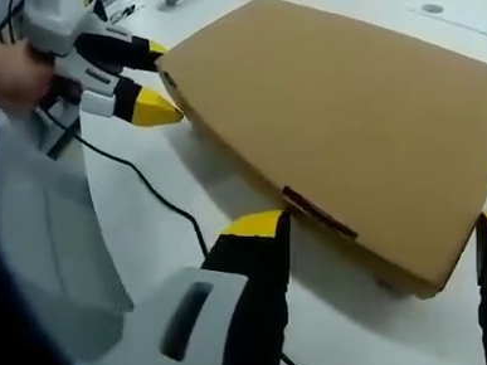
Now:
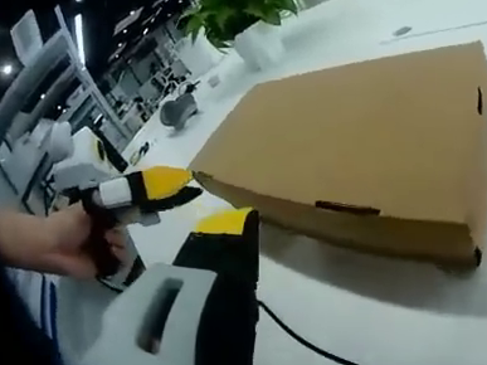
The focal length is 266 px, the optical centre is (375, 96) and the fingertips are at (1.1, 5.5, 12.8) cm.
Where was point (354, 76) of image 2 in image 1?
[376, 42]
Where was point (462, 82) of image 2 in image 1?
out of view
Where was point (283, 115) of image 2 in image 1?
[281, 48]
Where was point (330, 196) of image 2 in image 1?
[302, 190]
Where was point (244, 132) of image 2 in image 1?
[230, 48]
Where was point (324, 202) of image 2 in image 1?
[294, 191]
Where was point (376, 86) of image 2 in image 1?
[398, 69]
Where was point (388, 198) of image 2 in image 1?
[365, 219]
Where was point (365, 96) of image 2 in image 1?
[382, 75]
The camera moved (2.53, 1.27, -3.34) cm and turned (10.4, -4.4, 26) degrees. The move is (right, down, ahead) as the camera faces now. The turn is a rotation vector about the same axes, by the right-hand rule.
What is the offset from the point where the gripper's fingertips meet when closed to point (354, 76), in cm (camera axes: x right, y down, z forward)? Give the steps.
Same point in image 1: (376, 42)
Lens distortion: small
With the camera's turn undone = (376, 42) rotated by (-10.4, 4.4, -26) degrees = (383, 90)
Shift in x = 383 - 354 = 29 px
Pixels from centre = 383 - 375 = 8 px
Depth = (focal length · move right - pixels from centre · move ahead) / shift = (266 · 2.53 - 8 · (-3.34)) / 29 = (672.98 - (-26.72)) / 29 = 699.7 / 29 = 24.1 cm
Right of the camera = (x - centre x) · depth / focal length = (354 - 375) · 24.1 / 266 = -1.9 cm
Down from the camera = (y - centre y) · depth / focal length = (76 - 96) · 24.1 / 266 = -1.8 cm
Offset = (right, down, depth) - fingertips = (-1.9, -1.8, 24.1) - (1.1, 5.5, 12.8) = (-3.0, -7.3, 11.3) cm
If I closed now, would that point be between the fingertips? no
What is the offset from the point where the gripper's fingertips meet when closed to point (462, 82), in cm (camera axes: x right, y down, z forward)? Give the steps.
Same point in image 1: out of view, so can't triangulate
Depth by eye ≈ 16.9 cm
Right of the camera ≈ 5.7 cm
Down from the camera ≈ -0.9 cm
Offset = (right, down, depth) - fingertips = (5.7, -0.9, 16.9) - (1.1, 5.5, 12.8) = (4.6, -6.4, 4.1) cm
If I closed now, would that point be between the fingertips? no
